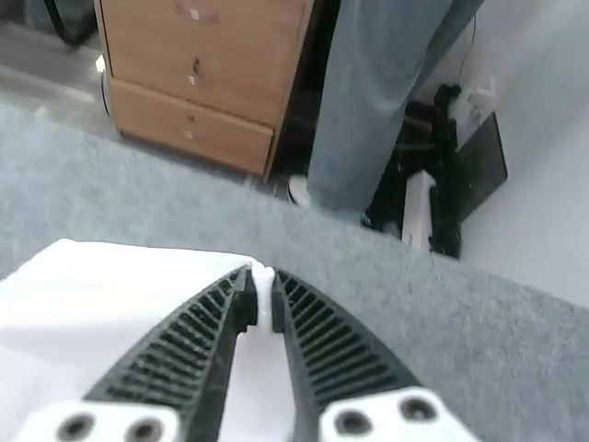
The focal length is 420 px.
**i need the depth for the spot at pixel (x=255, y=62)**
1.074m

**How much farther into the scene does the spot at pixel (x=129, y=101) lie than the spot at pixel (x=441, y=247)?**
0.178m

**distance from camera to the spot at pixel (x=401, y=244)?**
0.406m

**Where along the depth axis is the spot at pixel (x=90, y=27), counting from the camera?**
1.611m

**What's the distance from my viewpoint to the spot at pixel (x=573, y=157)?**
0.804m

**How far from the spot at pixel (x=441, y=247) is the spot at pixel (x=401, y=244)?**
0.737m

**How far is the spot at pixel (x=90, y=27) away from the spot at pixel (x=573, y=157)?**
1.654m

